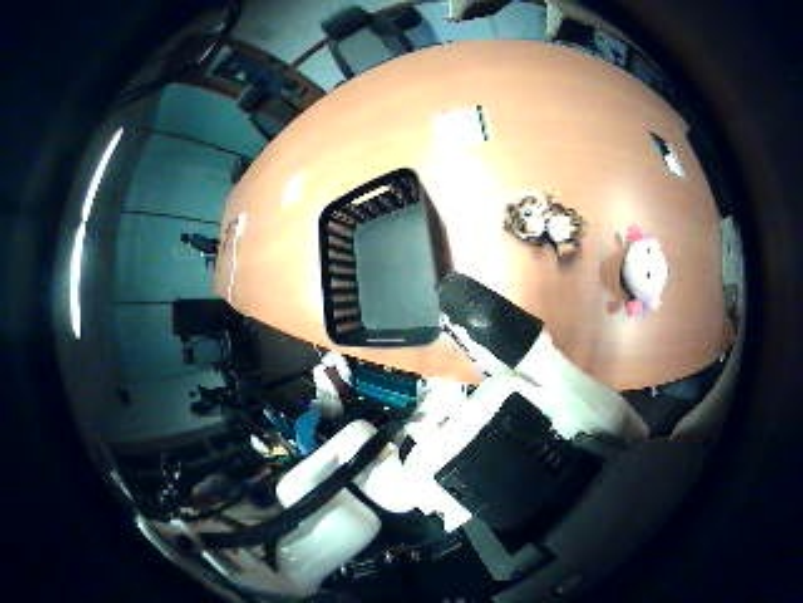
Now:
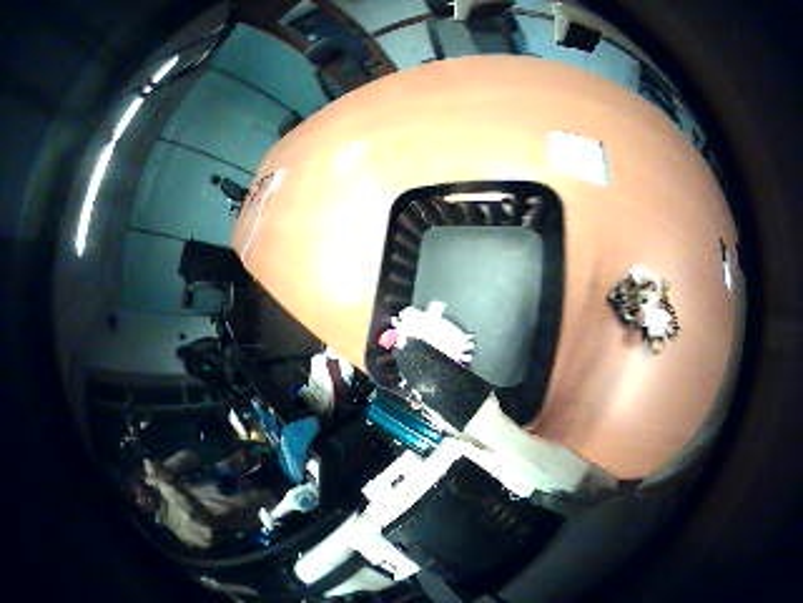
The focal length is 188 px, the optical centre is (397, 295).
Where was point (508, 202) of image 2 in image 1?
[394, 190]
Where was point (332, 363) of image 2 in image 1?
[330, 369]
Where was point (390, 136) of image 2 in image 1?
[319, 164]
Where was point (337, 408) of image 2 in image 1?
[346, 410]
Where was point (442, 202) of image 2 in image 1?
[353, 205]
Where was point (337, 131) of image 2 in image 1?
[280, 169]
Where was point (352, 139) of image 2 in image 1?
[293, 173]
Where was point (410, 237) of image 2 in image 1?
[342, 239]
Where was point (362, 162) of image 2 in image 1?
[303, 191]
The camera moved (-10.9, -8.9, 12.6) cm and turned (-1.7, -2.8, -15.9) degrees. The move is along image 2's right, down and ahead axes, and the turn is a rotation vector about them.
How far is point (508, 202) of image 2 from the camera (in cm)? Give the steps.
Same point in image 1: (394, 190)
Lens distortion: too large to triangulate
Estimated depth ≈ 27.5 cm
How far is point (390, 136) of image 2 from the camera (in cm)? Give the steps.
Same point in image 1: (319, 164)
Lens distortion: too large to triangulate
Estimated depth ≈ 56.1 cm
